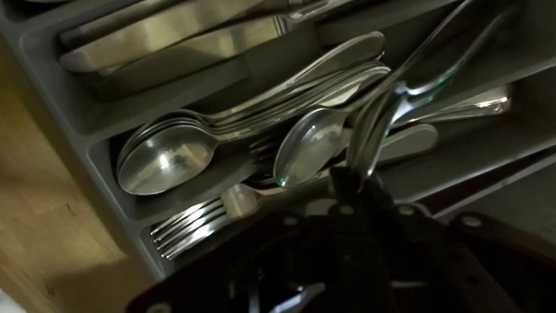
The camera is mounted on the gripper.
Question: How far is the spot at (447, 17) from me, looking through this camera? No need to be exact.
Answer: 0.27 metres.

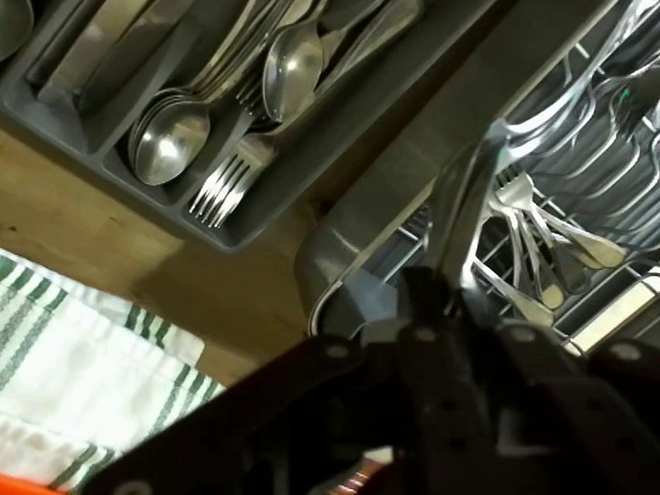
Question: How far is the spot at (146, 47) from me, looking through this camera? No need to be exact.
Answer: 0.39 metres.

